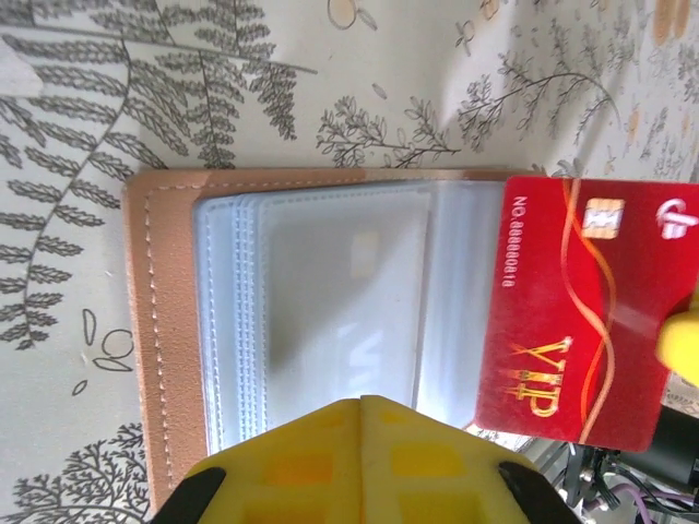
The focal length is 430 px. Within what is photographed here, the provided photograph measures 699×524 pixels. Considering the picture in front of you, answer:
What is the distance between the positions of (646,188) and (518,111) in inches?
2.50

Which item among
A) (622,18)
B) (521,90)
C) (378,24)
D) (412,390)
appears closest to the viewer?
(378,24)

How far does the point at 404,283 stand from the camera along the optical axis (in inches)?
4.68

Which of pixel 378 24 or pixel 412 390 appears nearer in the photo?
pixel 378 24

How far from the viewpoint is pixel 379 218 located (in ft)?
0.34

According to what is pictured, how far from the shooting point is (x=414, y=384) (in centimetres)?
13.5

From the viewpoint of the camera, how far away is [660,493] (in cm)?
37.1

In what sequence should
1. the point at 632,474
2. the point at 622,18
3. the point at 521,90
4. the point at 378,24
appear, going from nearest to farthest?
1. the point at 378,24
2. the point at 521,90
3. the point at 622,18
4. the point at 632,474

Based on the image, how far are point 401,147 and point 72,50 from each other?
8.1 cm

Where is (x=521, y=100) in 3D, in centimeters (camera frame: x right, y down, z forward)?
(6.5, -6.2, 16.2)

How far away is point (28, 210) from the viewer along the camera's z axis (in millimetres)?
67

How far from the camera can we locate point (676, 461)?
1.082 ft

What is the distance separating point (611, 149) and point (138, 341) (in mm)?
261

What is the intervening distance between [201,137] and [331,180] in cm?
3.2

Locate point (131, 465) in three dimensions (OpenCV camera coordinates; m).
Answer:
(-0.047, 0.043, 0.089)

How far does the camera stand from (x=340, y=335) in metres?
0.11

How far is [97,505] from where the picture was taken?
0.09 metres

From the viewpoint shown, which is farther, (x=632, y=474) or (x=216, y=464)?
(x=632, y=474)

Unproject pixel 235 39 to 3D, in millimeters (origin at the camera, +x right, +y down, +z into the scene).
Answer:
(-23, -44, 84)

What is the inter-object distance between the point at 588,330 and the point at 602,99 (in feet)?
0.49

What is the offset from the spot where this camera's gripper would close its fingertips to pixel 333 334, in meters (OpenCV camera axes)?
(-0.007, -0.017, 0.010)

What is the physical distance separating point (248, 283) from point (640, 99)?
0.28 m

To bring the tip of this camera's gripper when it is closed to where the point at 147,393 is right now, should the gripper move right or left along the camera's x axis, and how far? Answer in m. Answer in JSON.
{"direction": "left", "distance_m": 0.041}

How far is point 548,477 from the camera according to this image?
1.016 feet

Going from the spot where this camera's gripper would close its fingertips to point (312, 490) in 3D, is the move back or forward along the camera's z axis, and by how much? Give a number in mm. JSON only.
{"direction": "back", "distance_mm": 36}

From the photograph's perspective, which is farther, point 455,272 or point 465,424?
point 465,424

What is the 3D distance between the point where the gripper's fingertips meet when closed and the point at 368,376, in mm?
24
